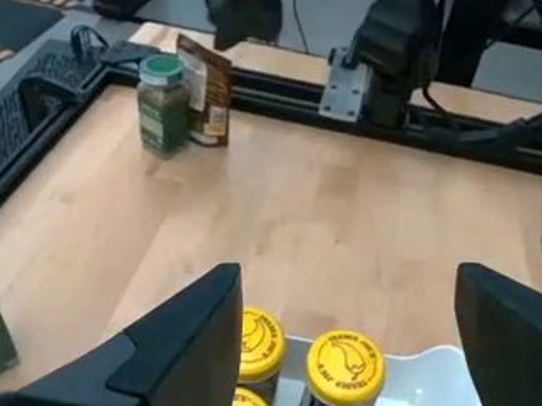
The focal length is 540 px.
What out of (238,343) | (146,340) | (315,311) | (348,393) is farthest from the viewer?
(315,311)

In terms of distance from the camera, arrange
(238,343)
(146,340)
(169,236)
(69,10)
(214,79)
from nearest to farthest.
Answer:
1. (146,340)
2. (238,343)
3. (169,236)
4. (214,79)
5. (69,10)

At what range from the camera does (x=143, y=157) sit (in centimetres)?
62.2

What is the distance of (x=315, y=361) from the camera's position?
33.0 centimetres

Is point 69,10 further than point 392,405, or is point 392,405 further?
point 69,10

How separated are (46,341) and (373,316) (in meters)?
0.28

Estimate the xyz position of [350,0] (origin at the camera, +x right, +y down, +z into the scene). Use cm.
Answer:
(41.1, -104.3, 276.8)

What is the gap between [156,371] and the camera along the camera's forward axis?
0.213 feet

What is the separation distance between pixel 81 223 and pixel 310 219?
0.23 m

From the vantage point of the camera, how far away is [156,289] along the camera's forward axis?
49.5cm

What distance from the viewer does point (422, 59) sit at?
61.9 centimetres

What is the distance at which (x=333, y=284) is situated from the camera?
0.51 m

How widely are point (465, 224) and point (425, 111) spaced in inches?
7.46

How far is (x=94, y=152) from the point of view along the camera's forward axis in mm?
619

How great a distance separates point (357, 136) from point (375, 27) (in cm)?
14.0

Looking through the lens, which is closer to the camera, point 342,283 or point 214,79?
point 342,283

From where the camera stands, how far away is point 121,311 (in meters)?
0.47

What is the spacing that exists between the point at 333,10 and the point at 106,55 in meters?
2.13

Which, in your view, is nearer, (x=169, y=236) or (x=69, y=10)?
(x=169, y=236)

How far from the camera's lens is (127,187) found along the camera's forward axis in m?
0.58

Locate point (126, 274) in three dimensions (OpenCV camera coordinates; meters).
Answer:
(-0.132, 0.066, 0.503)

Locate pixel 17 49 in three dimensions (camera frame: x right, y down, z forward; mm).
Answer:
(-1053, -641, 2295)

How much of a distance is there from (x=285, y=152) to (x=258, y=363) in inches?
14.26
